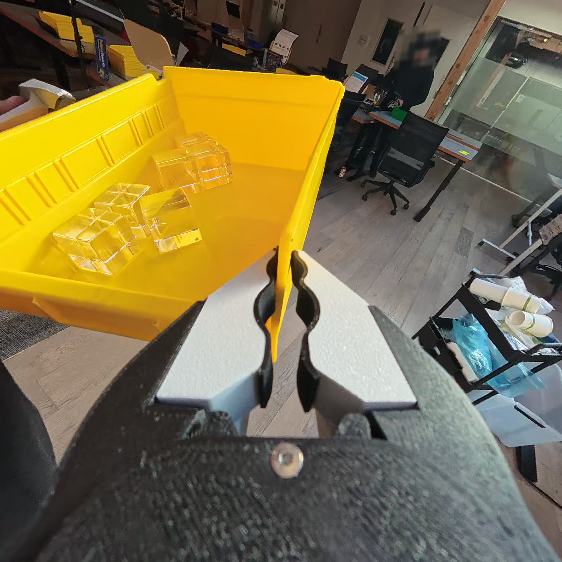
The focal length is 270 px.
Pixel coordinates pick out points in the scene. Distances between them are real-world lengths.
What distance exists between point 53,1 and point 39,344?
4.96 meters

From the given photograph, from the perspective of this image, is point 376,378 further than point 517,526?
Yes

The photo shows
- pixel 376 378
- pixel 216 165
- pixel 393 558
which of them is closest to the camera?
pixel 393 558

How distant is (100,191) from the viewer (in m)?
0.24

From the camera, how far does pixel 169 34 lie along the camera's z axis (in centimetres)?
230.2

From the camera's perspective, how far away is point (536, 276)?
309.0 cm

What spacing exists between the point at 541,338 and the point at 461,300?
30.2 cm

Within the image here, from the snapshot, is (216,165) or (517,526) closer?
(517,526)

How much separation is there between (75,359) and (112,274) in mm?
1290

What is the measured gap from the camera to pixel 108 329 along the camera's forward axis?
0.541 ft

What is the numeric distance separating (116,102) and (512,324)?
1.36 meters

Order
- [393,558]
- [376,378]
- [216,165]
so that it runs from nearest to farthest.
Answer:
1. [393,558]
2. [376,378]
3. [216,165]

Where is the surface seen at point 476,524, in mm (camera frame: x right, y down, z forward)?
(31, 38, 43)

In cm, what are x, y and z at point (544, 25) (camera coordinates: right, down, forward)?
(435.5, -423.4, 420.6)

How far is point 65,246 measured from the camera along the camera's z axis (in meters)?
0.21

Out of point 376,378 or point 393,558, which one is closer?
point 393,558

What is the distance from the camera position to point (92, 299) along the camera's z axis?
0.475 feet

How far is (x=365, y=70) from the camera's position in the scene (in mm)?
3615

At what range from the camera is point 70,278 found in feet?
0.71

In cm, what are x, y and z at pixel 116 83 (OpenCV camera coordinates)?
(-111.2, -134.3, 180.5)

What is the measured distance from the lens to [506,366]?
1.05 m

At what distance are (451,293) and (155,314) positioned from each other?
109.30 inches

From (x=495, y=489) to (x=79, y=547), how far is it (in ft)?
0.23
